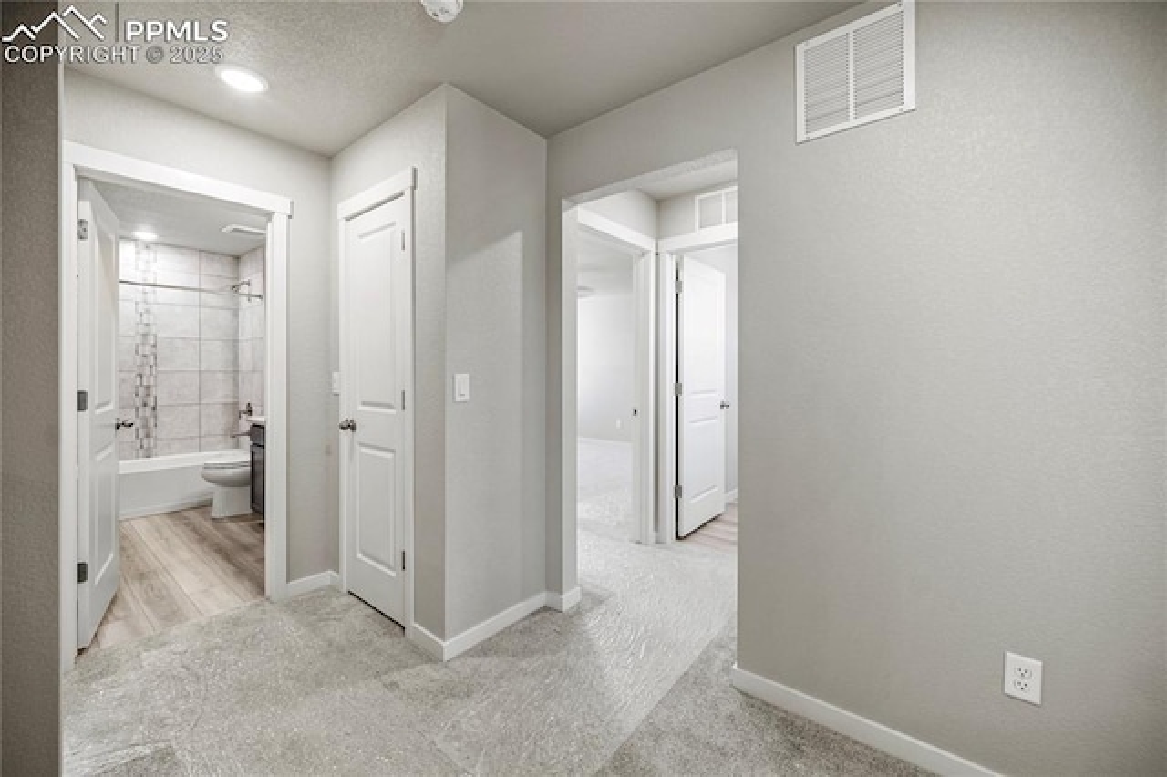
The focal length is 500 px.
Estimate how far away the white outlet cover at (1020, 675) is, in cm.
146.1
